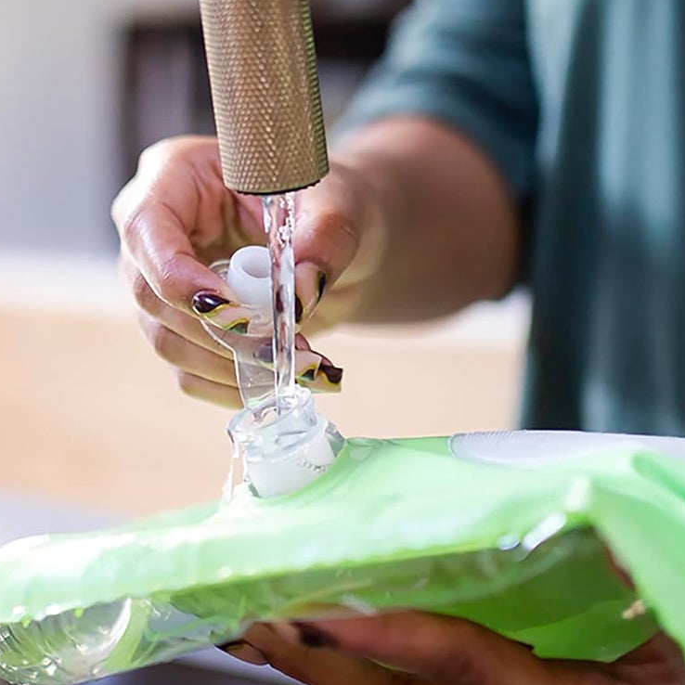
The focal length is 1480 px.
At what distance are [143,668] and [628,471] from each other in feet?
0.93

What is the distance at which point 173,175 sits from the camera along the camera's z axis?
0.48m

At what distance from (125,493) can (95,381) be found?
0.14 metres

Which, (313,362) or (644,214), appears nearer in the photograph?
(313,362)

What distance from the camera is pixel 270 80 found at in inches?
10.5

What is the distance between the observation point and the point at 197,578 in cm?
28

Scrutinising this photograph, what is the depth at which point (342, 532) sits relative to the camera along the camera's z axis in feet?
0.89

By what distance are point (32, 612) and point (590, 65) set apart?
0.45 metres

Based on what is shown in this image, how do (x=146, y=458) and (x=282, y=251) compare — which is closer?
(x=282, y=251)

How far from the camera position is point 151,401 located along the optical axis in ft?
5.70

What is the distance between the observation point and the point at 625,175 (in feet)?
2.25

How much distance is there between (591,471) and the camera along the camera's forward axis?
268 millimetres

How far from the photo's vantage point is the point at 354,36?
6.60 ft

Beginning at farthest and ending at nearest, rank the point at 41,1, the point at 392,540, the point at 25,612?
the point at 41,1
the point at 25,612
the point at 392,540

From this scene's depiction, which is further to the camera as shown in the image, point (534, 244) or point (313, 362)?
point (534, 244)

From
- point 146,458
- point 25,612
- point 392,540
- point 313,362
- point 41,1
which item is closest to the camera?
point 392,540

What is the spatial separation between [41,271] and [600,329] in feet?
3.93

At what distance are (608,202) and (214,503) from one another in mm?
372

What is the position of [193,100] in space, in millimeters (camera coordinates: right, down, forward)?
(-219, -356, 2175)

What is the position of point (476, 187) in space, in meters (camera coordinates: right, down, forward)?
(0.07, -0.08, 0.73)

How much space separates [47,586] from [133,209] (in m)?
0.17

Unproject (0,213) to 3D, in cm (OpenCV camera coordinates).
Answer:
(-53, -20, 228)

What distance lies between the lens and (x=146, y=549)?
0.97 feet
